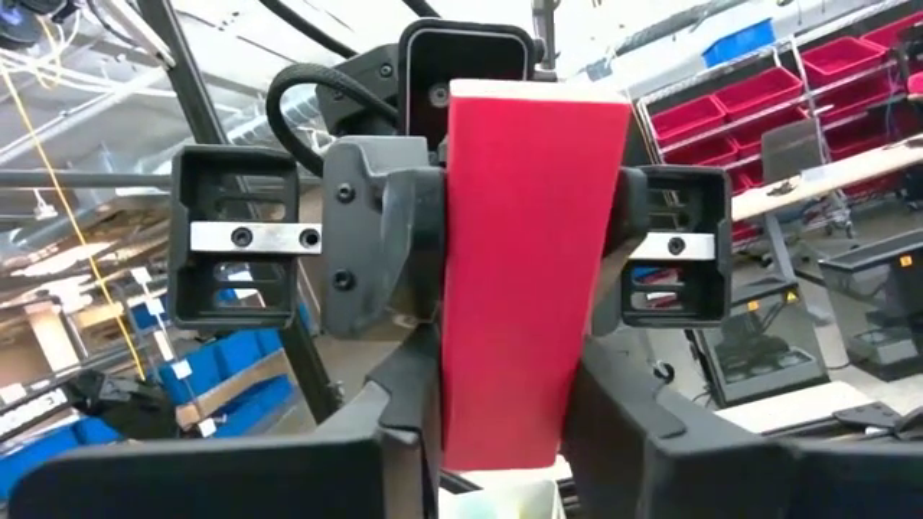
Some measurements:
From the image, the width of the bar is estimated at 2.7cm.
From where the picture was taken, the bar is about 8.3cm away.
